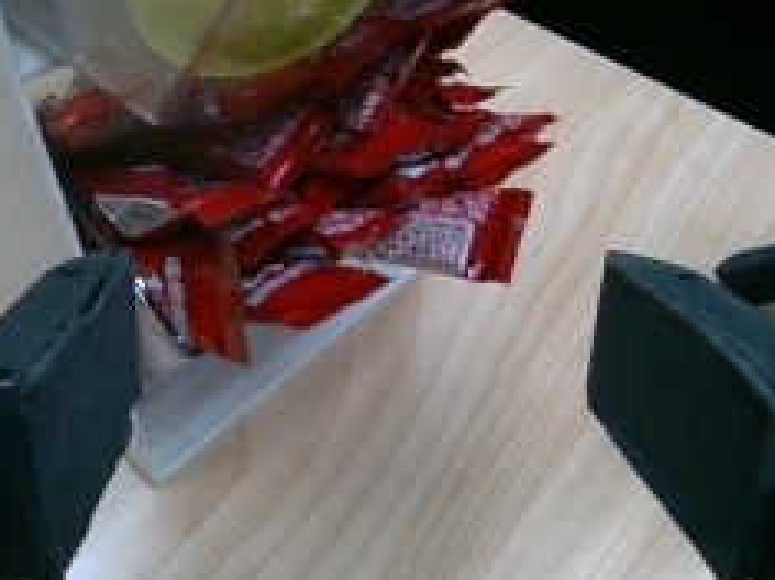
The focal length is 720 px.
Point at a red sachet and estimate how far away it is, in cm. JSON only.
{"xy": [186, 265], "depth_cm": 15.3}
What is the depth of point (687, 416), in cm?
8.0
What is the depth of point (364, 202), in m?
0.175
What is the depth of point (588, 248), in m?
0.310
